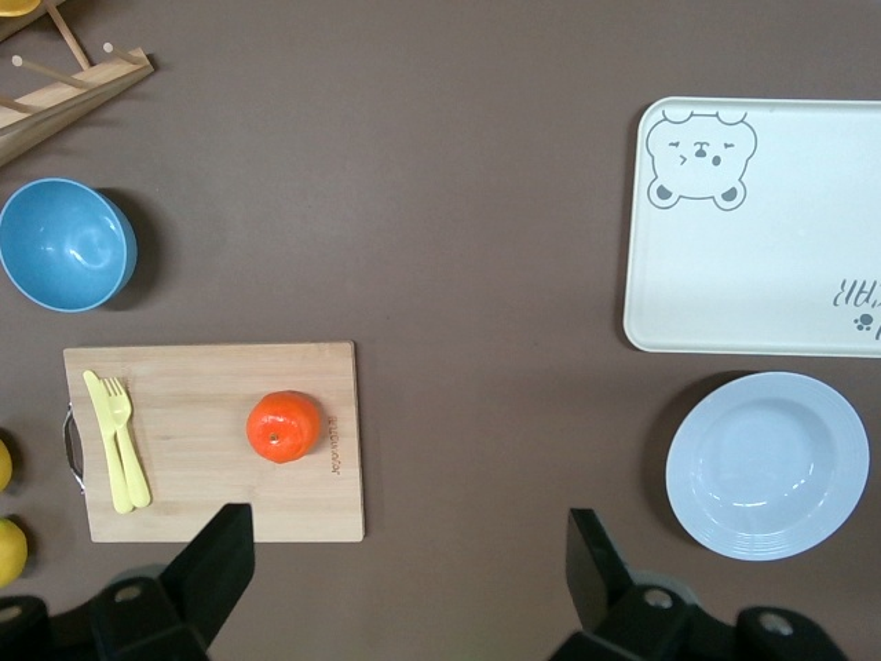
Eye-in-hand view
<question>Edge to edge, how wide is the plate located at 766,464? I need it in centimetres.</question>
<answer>Approximately 22.2 centimetres.</answer>
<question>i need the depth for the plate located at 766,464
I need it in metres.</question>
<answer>I'd say 0.607 metres.</answer>
